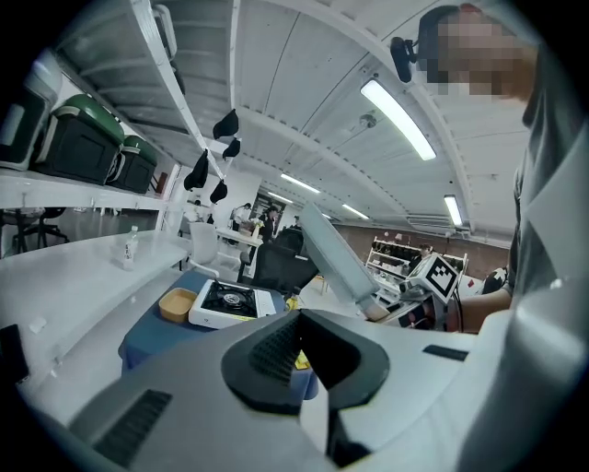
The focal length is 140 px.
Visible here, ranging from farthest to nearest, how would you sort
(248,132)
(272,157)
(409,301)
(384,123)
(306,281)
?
(272,157), (248,132), (384,123), (306,281), (409,301)

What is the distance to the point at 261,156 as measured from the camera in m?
3.64

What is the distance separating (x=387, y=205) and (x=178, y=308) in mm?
4342

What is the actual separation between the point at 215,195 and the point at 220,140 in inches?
27.58

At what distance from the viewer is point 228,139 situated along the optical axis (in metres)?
1.30

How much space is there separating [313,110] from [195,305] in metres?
2.53

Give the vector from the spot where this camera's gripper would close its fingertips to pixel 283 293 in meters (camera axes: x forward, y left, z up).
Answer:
(0.885, 0.097, -0.369)

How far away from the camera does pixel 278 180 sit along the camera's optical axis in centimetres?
454.2

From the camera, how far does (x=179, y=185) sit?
4.494 ft

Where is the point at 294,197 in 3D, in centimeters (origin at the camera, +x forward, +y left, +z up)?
(483.5, 6.1, 141.1)

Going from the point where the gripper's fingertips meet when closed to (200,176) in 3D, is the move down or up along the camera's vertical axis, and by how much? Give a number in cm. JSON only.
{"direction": "up", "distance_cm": 44.5}

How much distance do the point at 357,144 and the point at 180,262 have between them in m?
3.37

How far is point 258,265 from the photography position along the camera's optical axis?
0.90 m

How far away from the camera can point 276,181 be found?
457.5 centimetres

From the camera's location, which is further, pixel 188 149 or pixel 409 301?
pixel 188 149

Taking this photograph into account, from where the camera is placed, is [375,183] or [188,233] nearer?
[188,233]

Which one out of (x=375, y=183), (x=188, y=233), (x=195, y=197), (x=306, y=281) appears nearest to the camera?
(x=306, y=281)

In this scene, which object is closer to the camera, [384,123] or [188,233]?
[384,123]

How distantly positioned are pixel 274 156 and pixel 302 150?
1021 mm

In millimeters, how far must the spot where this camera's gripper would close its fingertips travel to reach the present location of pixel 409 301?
217

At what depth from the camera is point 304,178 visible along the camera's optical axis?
431.8 cm

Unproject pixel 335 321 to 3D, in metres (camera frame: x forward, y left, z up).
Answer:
(0.086, -0.028, -0.059)

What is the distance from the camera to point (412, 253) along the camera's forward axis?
3.21 m

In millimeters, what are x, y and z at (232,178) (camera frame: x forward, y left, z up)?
(4386, 2210, 2057)

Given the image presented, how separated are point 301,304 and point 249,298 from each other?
6.319 ft

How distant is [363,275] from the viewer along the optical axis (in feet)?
0.60

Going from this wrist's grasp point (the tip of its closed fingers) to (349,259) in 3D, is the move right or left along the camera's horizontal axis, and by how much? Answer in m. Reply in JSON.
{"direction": "right", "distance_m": 0.071}
